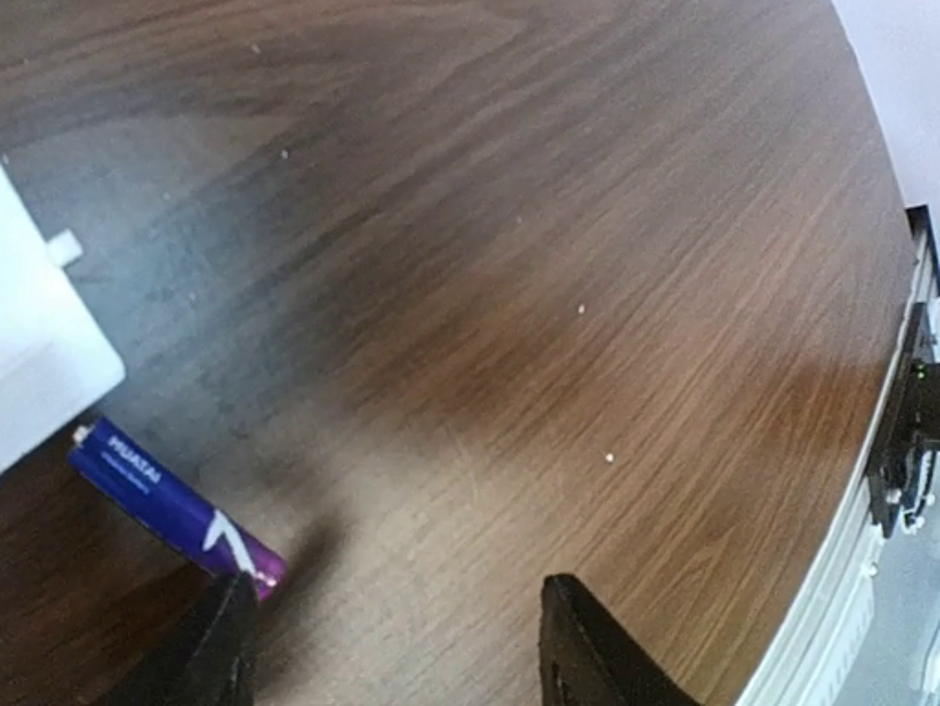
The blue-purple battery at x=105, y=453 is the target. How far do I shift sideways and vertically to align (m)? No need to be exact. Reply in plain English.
Aligning the claw with the blue-purple battery in the gripper frame takes 0.05 m to the left and 0.03 m up.
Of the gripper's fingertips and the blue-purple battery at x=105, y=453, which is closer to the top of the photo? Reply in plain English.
The blue-purple battery at x=105, y=453 is closer to the top edge than the gripper's fingertips.
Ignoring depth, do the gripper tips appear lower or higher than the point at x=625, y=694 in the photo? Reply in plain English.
The gripper tips are higher in the photo.
